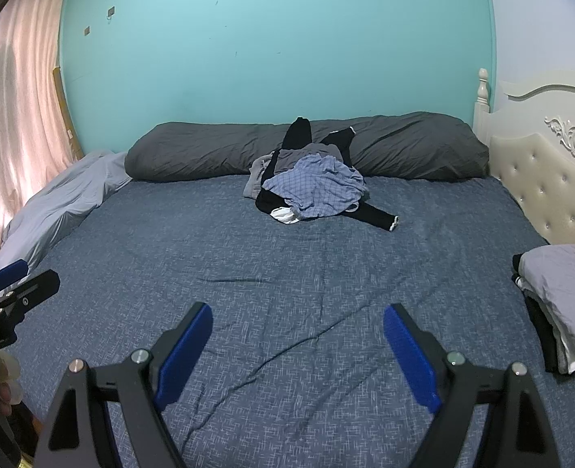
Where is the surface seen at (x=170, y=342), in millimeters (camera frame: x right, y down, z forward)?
(-46, 41, 82)

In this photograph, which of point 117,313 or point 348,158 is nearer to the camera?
point 117,313

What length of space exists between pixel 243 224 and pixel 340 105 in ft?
2.636

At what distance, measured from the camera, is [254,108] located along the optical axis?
1193 mm

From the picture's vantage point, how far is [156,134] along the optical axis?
1097mm

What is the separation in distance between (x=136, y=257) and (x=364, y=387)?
2.373 ft

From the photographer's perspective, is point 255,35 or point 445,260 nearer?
point 445,260

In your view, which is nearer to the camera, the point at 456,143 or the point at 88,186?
the point at 456,143

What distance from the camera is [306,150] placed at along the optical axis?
0.924 metres

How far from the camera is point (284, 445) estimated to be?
0.291m

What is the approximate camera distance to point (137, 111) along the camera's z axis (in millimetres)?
1252

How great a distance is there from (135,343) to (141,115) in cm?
142.4

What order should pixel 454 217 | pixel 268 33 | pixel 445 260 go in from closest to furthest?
pixel 445 260 → pixel 454 217 → pixel 268 33

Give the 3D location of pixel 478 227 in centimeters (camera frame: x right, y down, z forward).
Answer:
(66.0, -2.8, 68.1)

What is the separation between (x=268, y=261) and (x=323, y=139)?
25.49 inches

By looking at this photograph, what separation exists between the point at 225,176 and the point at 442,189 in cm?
94.9

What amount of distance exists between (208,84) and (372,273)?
1.252m

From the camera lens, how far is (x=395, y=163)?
0.942 meters

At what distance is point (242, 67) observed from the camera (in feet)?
3.522

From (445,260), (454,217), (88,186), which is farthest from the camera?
(88,186)

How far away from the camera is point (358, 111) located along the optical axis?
44.18 inches

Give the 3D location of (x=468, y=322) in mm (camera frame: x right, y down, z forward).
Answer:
(404, 198, 424)

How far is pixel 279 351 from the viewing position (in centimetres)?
44.7
